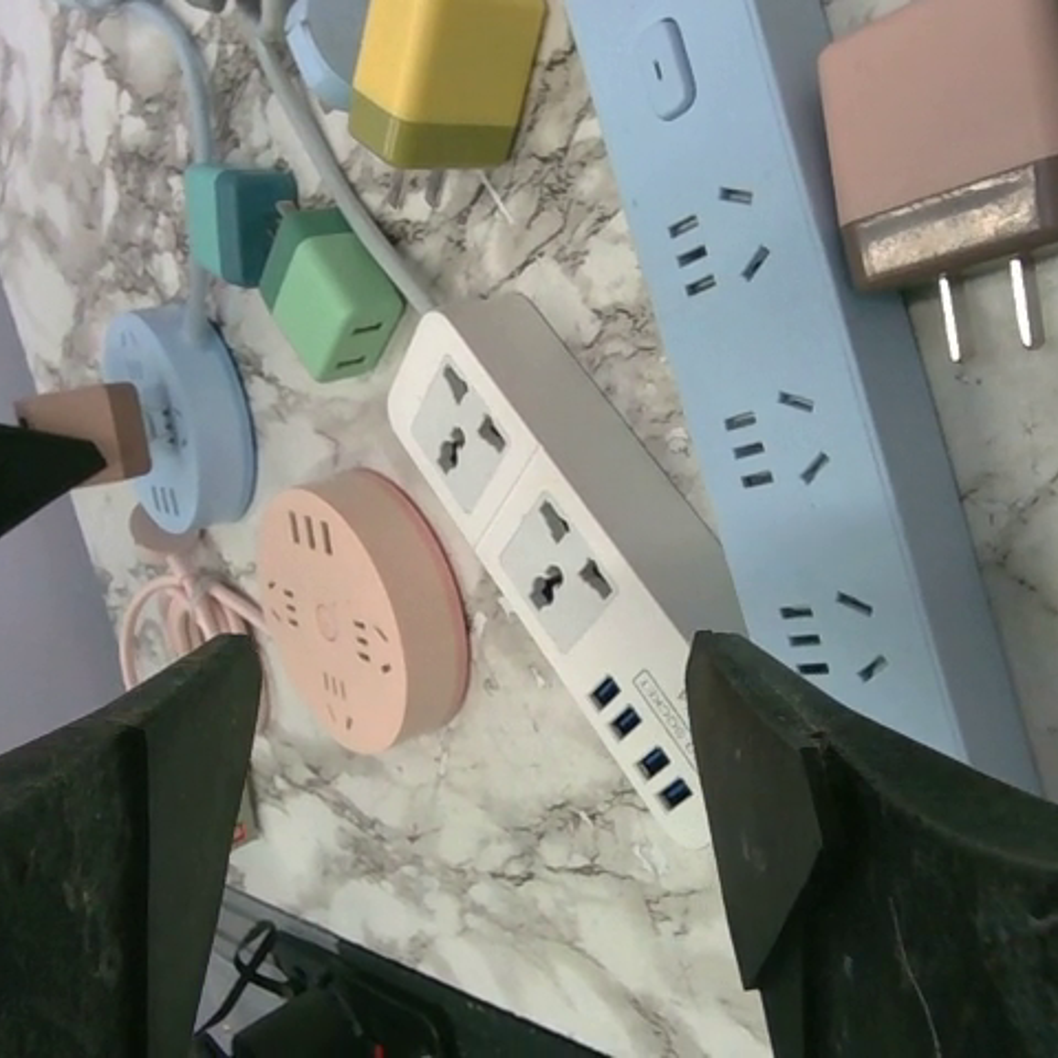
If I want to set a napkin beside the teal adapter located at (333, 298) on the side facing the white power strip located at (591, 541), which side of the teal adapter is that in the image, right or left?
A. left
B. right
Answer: B
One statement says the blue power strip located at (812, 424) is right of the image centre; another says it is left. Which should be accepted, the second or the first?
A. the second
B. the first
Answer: B
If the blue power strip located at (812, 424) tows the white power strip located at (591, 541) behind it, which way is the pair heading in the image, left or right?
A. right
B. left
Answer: A
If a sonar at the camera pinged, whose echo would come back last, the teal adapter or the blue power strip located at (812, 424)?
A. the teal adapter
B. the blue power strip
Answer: A
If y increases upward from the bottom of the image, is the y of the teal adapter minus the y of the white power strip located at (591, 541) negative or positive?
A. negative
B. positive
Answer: B
